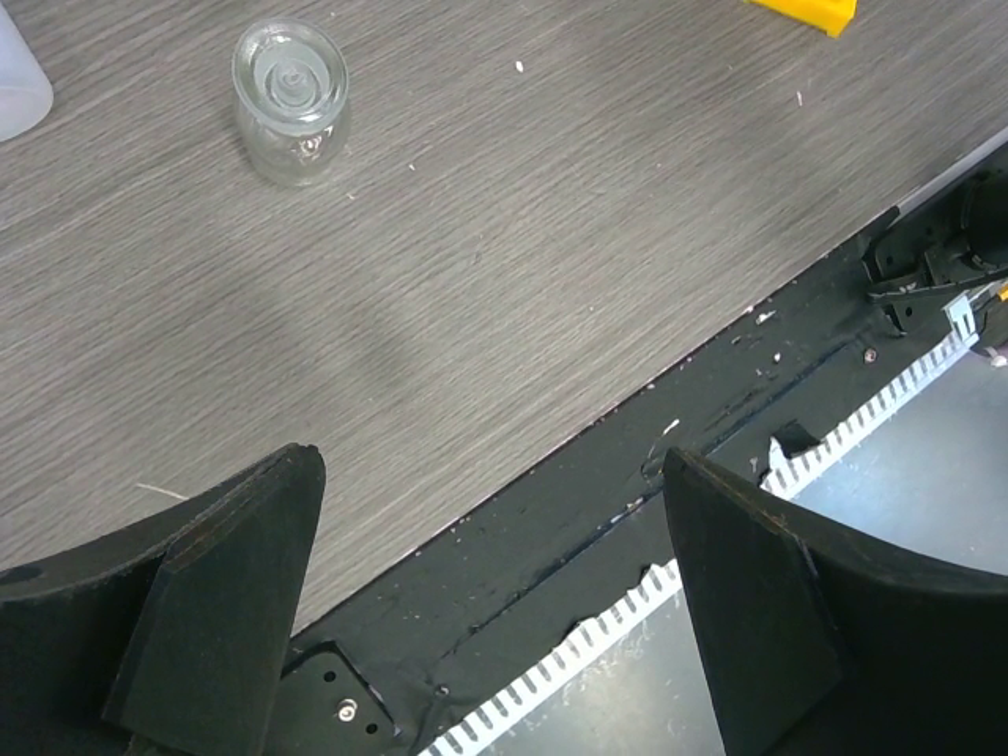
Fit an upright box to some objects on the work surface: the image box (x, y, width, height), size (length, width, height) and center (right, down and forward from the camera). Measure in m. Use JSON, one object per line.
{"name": "clear glass jar", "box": [232, 19, 118, 167], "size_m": [0.042, 0.039, 0.089], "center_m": [-0.087, -0.106, 0.254]}

